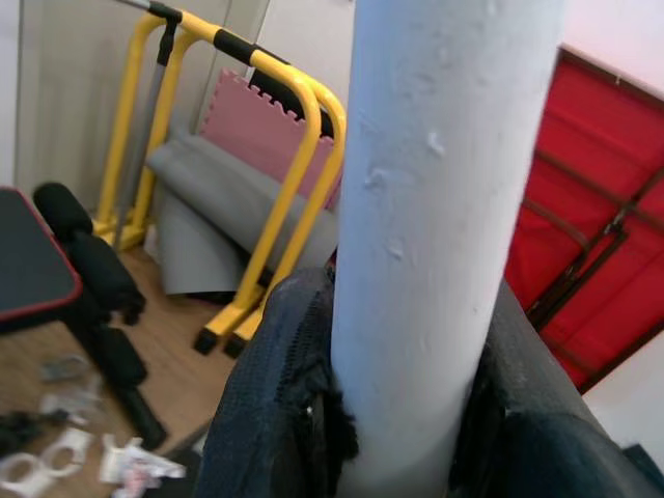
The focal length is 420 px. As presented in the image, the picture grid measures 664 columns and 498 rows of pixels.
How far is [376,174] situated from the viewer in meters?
0.06

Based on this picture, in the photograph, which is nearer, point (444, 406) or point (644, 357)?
point (444, 406)

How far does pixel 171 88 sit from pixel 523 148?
1.17 meters

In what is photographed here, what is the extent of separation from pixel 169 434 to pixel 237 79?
99.3 centimetres

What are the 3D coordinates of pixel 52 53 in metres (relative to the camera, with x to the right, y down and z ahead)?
(-0.625, -0.425, 0.940)

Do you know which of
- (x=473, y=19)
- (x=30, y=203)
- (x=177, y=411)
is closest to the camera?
(x=473, y=19)

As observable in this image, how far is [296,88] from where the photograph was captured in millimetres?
912

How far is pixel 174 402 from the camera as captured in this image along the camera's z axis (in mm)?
956

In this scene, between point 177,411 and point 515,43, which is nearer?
point 515,43

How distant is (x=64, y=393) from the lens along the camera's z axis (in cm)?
86.7

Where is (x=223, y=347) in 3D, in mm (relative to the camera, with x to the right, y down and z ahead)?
(-293, 277, 1137)

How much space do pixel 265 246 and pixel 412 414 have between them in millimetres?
1059

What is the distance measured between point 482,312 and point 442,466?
1.04 inches

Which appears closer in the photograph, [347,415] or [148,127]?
[347,415]

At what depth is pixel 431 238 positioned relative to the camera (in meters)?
0.06

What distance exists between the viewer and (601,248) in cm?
98.2

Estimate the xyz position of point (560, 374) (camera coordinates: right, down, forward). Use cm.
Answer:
(3.3, 1.9, 6.1)

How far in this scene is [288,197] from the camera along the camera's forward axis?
1.02m

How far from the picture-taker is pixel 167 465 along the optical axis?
0.83 m

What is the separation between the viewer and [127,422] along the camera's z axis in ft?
2.87

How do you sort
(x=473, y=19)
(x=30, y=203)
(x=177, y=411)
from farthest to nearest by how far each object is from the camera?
(x=177, y=411)
(x=30, y=203)
(x=473, y=19)

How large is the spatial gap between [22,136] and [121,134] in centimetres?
22.1

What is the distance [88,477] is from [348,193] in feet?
3.15
